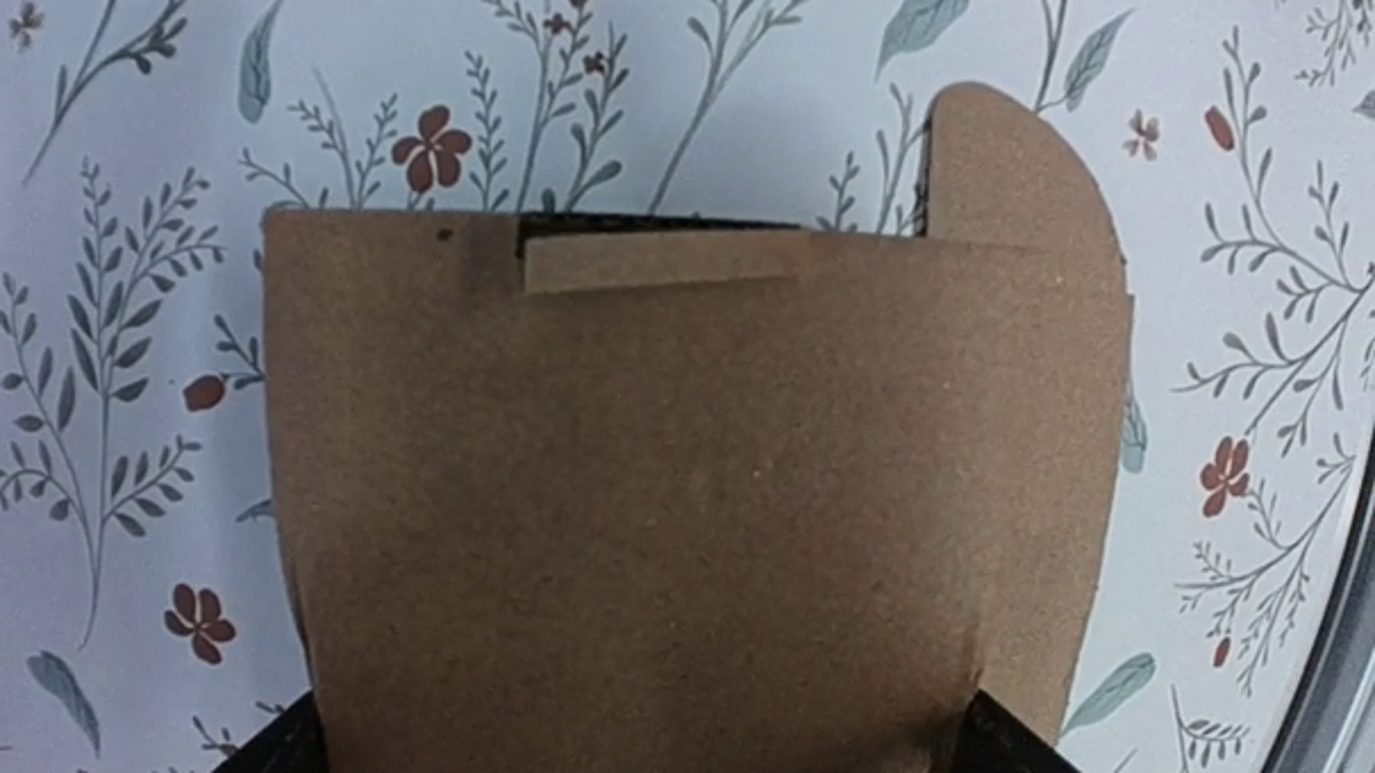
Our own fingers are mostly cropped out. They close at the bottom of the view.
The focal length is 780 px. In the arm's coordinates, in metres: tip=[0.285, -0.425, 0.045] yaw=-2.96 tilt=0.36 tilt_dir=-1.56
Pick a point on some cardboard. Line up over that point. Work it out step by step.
Cardboard: pixel (676, 528)
Spot straight below the gripper: (644, 747)
Gap right in the picture ≈ 0.003 m
Gap up in the picture ≈ 0.033 m
Picture right, in the arm's axes = (cos(yaw), sin(yaw)) = (cos(-2.96), sin(-2.96)) = (-0.984, -0.181)
Picture up, in the arm's axes = (-sin(yaw), cos(yaw)) = (0.181, -0.984)
Move = gap right × picture right + gap up × picture up = 0.003 × (-0.984, -0.181) + 0.033 × (0.181, -0.984) = (0.003, -0.033) m
Target = tip + move = (0.285, -0.425) + (0.003, -0.033) = (0.288, -0.458) m
Distance to move = √(0.003² + (-0.033)²) = 0.033 m
Already lined up (within 0.02 m)? 0.033 ≥ 0.02, so no
